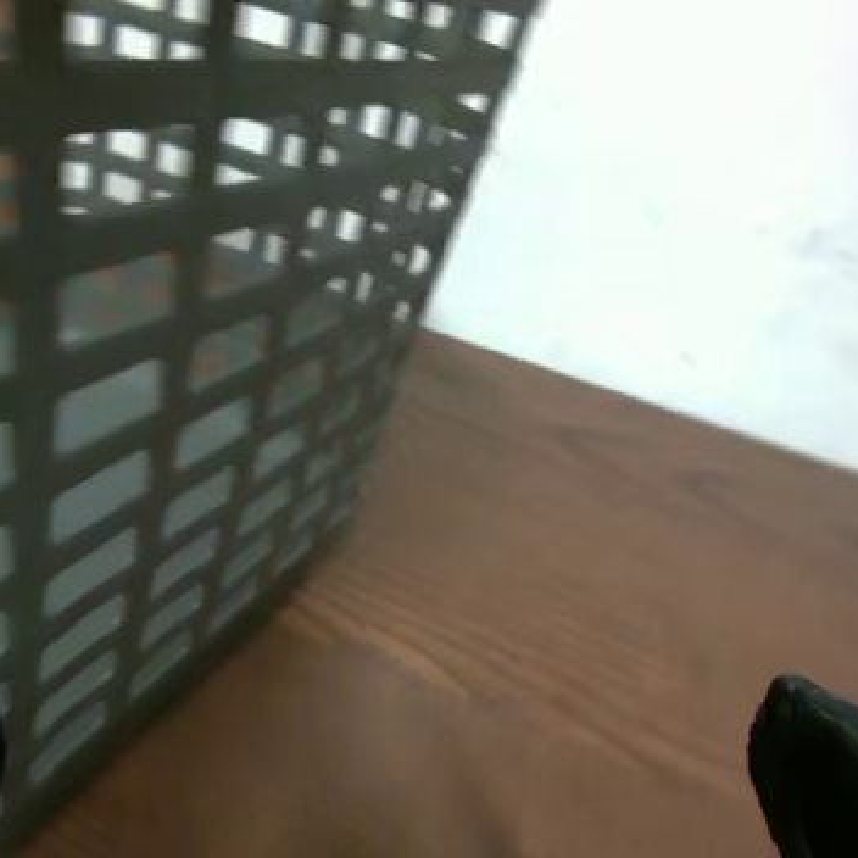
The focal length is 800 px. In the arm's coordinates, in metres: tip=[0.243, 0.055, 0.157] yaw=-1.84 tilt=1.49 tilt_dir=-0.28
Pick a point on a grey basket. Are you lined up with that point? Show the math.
Grey basket: pixel (15, 247)
Going straight down, the gripper lands: below the image
Error right in the image ≈ -0.059 m
Error up in the image ≈ 0.045 m
Image right, in the arm's axes = (cos(yaw), sin(yaw)) = (cos(-1.84), sin(-1.84)) = (-0.266, -0.964)
Image up, in the arm's axes = (-sin(yaw), cos(yaw)) = (0.964, -0.266)
Move = error right × image right + error up × image up = -0.059 × (-0.266, -0.964) + 0.045 × (0.964, -0.266) = (0.059, 0.045) m
Goal = tip + move = (0.243, 0.055) + (0.059, 0.045) = (0.302, 0.100) m
Distance to move = √(0.059² + 0.045²) = 0.074 m
Lined up (within 0.02 m)? 0.074 ≥ 0.02, so no
